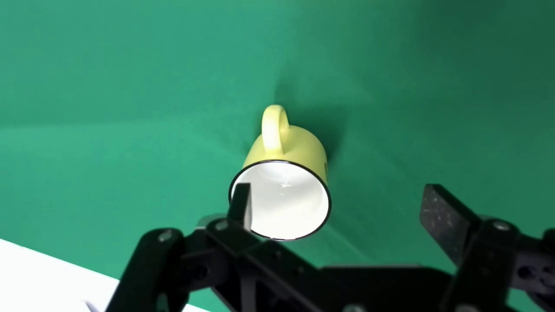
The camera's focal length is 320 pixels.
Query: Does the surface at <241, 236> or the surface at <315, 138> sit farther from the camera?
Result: The surface at <315, 138>.
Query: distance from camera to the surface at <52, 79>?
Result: Approximately 35.7 centimeters.
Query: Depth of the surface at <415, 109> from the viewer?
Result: Approximately 31.8 centimeters.
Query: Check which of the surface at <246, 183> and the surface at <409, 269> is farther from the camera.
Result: The surface at <246, 183>.
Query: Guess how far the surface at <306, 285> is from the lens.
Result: Approximately 7.9 centimeters.
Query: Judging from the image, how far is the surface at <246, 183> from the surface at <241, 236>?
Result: Approximately 4.7 centimeters.
